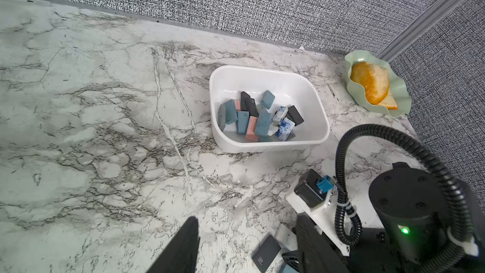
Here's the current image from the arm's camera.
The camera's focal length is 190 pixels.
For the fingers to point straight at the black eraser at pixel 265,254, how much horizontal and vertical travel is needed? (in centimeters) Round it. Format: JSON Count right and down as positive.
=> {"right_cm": 3, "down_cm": 22}
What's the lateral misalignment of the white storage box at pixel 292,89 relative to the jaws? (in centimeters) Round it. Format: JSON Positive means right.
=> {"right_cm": 11}
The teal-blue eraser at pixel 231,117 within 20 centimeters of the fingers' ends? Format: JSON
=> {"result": false}
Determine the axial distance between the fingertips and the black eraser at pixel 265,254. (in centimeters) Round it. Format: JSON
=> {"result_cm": 11}
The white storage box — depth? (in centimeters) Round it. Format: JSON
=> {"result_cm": 45}
